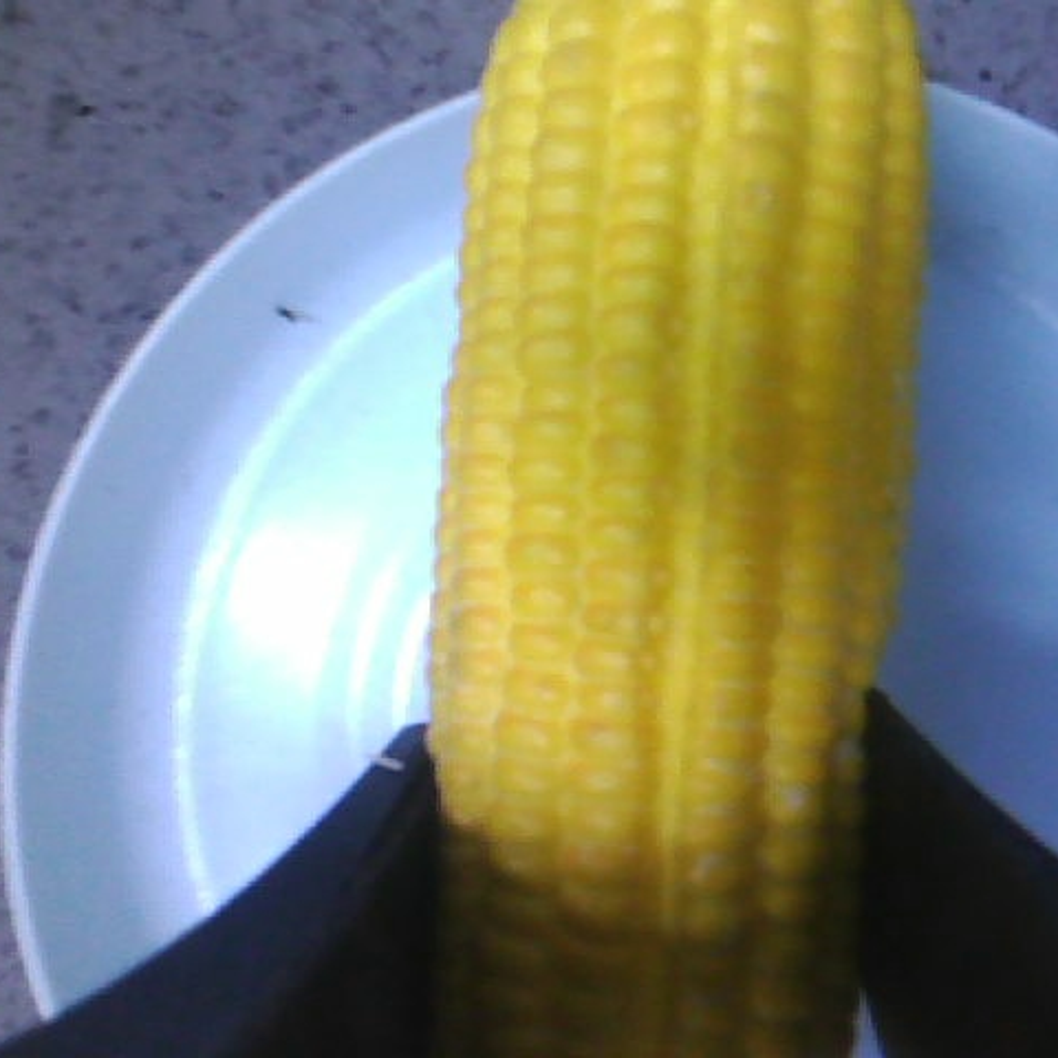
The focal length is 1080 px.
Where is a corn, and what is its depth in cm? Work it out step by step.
Pixel: (679, 417)
Endpoints: (438, 514), (900, 542)
Size in pixels = √((900 - 438)² + (542 - 514)²) = 463 px
Physical size ≈ 4.5 cm
Depth = focal length × physical size / size in pixels = 1080 × 4.5 / 463 = 10.5 cm
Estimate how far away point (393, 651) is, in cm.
16.2
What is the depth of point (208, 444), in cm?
16.0
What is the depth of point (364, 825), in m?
0.09
